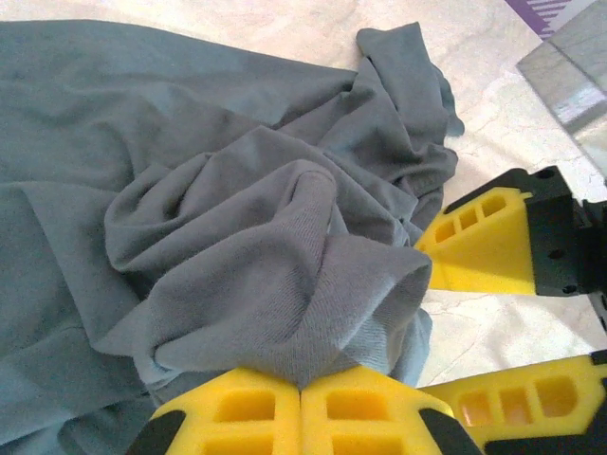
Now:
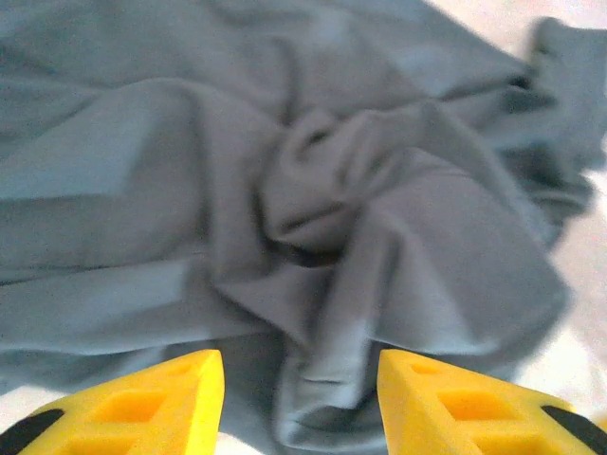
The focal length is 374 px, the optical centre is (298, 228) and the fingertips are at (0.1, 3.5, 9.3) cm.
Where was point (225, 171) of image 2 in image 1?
[67, 245]
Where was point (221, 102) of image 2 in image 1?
[49, 190]
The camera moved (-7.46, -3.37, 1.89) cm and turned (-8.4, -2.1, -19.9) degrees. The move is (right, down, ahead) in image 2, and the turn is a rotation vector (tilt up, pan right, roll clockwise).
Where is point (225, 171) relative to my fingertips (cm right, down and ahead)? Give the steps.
In image 1: (67, 245)
Lens distortion: small
Corrected for the turn = (67, 245) rotated by (8.4, 2.1, 19.9) degrees = (98, 114)
Shift in x = 98 − 225 = -127 px
Pixels from centre = 98 − 298 = -200 px
Depth = (focal length × move right − pixels from centre × move ahead) / shift = (374 × (-7.46) − (-200) × 1.89) / (-127) = (-2790.04 − (-378)) / (-127) = -2412.04 / (-127) = 19.0 cm
Right of the camera = (x − centre x) × depth / focal length = (225 − 298) × 19.0 / 374 = -3.7 cm
Down from the camera = (y − centre y) × depth / focal length = (171 − 228) × 19.0 / 374 = -2.9 cm
Offset = (right, down, depth) − fingertips = (-3.7, -2.9, 19.0) − (0.1, 3.5, 9.3) = (-3.8, -6.4, 9.7) cm
Is that point where the fingertips would close? no
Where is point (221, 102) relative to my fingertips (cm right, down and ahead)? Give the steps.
In image 1: (49, 190)
Lens distortion: small
Corrected for the turn = (49, 190) rotated by (8.4, 2.1, 19.9) degrees = (96, 53)
Shift in x = 96 − 221 = -125 px
Pixels from centre = 96 − 298 = -202 px
Depth = (focal length × move right − pixels from centre × move ahead) / shift = (374 × (-7.46) − (-202) × 1.89) / (-125) = (-2790.04 − (-381.78)) / (-125) = -2408.26 / (-125) = 19.3 cm
Right of the camera = (x − centre x) × depth / focal length = (221 − 298) × 19.3 / 374 = -4.0 cm
Down from the camera = (y − centre y) × depth / focal length = (102 − 228) × 19.3 / 374 = -6.5 cm
Offset = (right, down, depth) − fingertips = (-4.0, -6.5, 19.3) − (0.1, 3.5, 9.3) = (-4.1, -10.0, 10.0) cm
Is that point where the fingertips would close? no
